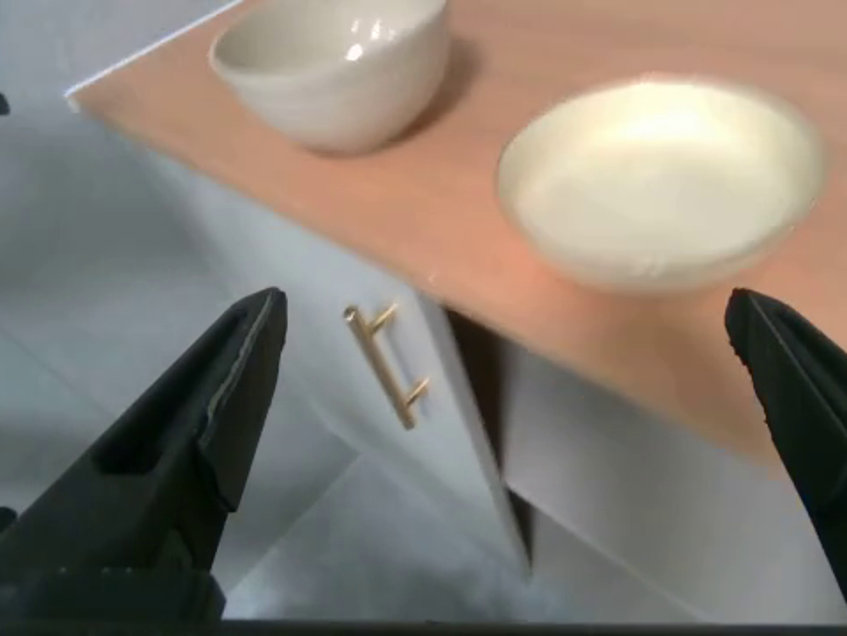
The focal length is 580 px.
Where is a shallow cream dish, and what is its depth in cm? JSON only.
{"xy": [662, 179], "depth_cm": 30.6}
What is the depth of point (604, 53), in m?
0.41
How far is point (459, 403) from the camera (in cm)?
45.4
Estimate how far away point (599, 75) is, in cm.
39.3
